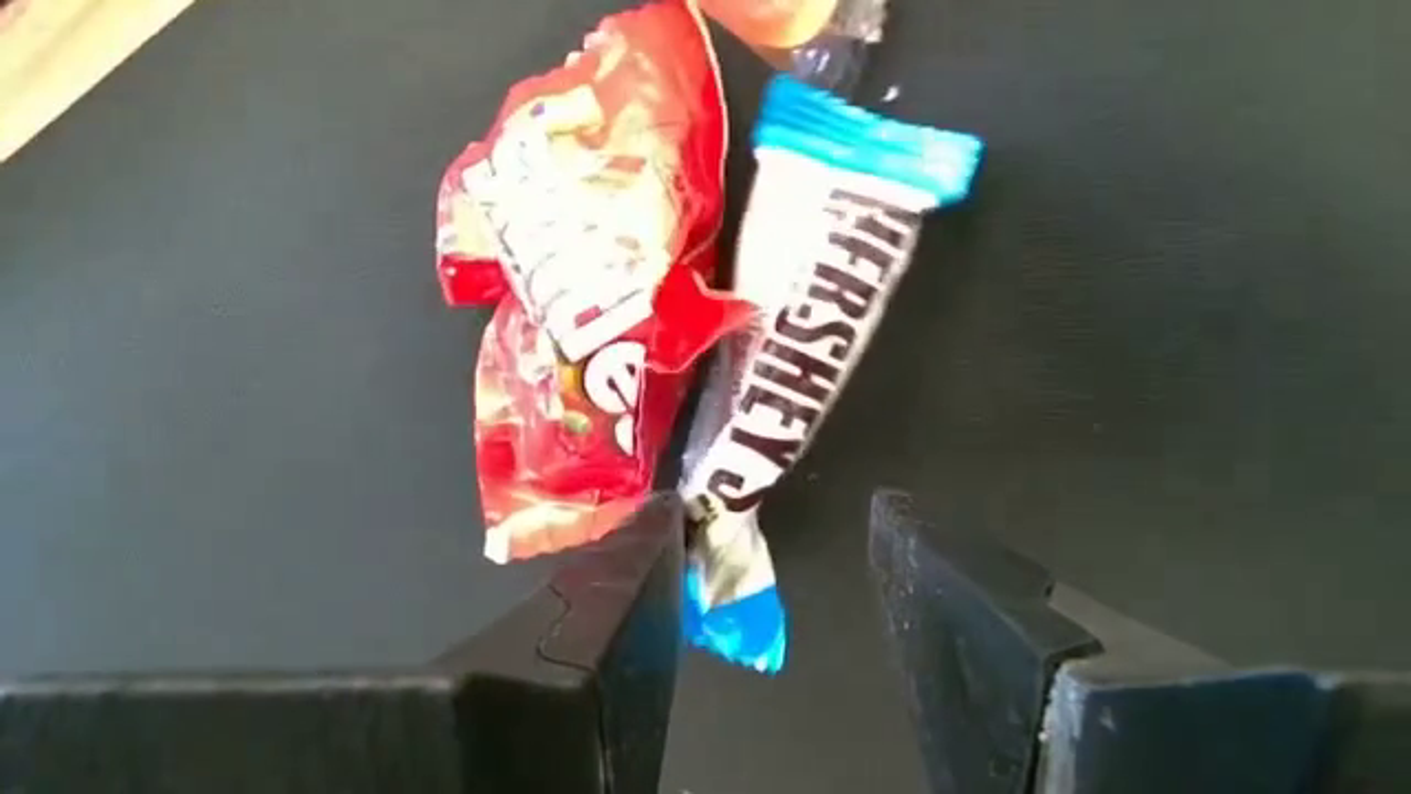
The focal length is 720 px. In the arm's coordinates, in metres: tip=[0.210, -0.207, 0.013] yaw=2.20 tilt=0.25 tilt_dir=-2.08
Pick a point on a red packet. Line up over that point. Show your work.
Red packet: at (578, 279)
Spot straight below the gripper: (789, 484)
Gap right in the picture ~ -0.032 m
Gap up in the picture ~ 0.037 m
Picture right, in the arm's axes = (cos(yaw), sin(yaw)) = (cos(2.20), sin(2.20)) = (-0.589, 0.808)
Picture up, in the arm's axes = (-sin(yaw), cos(yaw)) = (-0.808, -0.589)
Move = gap right * picture right + gap up * picture up = -0.032 * (-0.589, 0.808) + 0.037 * (-0.808, -0.589) = (-0.011, -0.048) m
Goal = tip + move = (0.210, -0.207) + (-0.011, -0.048) = (0.199, -0.255) m
Distance to move = sqrt((-0.011)**2 + (-0.048)**2) = 0.049 m
Already lined up (within 0.02 m)? 0.049 >= 0.02, so no
